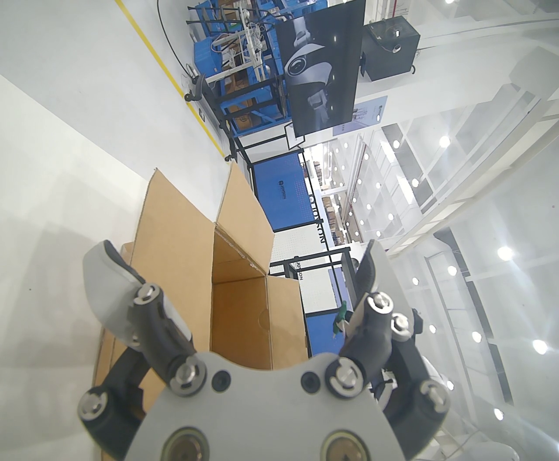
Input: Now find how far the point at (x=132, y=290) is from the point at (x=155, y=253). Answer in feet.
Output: 0.4 feet
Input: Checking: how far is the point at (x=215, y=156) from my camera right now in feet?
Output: 8.5 feet
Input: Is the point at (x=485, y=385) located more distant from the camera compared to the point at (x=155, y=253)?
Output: yep
